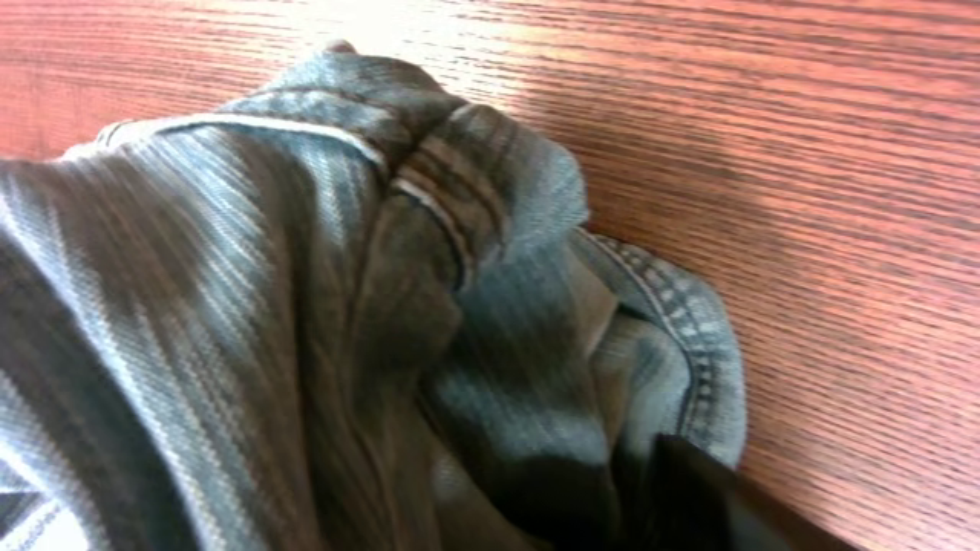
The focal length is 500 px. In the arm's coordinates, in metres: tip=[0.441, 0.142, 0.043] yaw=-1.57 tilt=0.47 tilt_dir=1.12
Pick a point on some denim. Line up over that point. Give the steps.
Denim: pixel (342, 357)
Spot straight below the gripper: (484, 456)
Offset right in the image ≈ -0.009 m
Offset up in the image ≈ 0.029 m
Image right, in the arm's axes = (cos(yaw), sin(yaw)) = (cos(-1.57), sin(-1.57)) = (0.001, -1.000)
Image up, in the arm's axes = (-sin(yaw), cos(yaw)) = (1.000, 0.001)
Move = offset right · image right + offset up · image up = -0.009 · (0.001, -1.000) + 0.029 · (1.000, 0.001) = (0.029, 0.009) m
New position = tip + move = (0.441, 0.142) + (0.029, 0.009) = (0.470, 0.151) m
Length of the move = √(0.029² + 0.009²) = 0.030 m
Lined up to begin with (within 0.02 m)? 0.030 ≥ 0.02, so no
